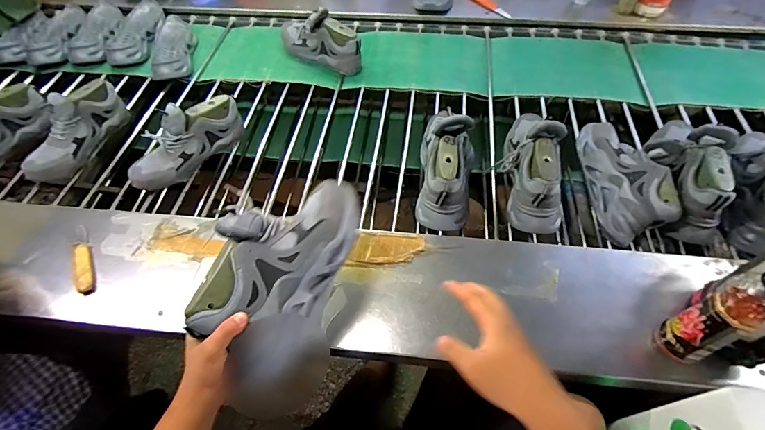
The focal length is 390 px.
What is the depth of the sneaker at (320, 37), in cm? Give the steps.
Edges: (281, 27), (361, 55)
Physical size parallel to the image plane ≈ 23.8 cm
Size in the image = √((361 − 281)² + (55 − 27)²) = 85 px
Distance = focal length × physical size ÷ size in the image = 390 × 23.8 ÷ 85 = 109.2 cm
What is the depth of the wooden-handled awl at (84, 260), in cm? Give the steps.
Edges: (78, 225), (89, 294)
Physical size parallel to the image plane ≈ 13.1 cm
Size in the image = √((89 − 78)² + (294 − 225)²) = 70 px
Distance = focal length × physical size ÷ size in the image = 390 × 13.1 ÷ 70 = 73.0 cm
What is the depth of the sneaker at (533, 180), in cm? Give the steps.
Edges: (535, 114), (529, 233)
Physical size parallel to the image plane ≈ 25.2 cm
Size in the image = √((535 − 529)² + (233 − 114)²) = 119 px
Distance = focal length × physical size ÷ size in the image = 390 × 25.2 ÷ 119 = 82.6 cm
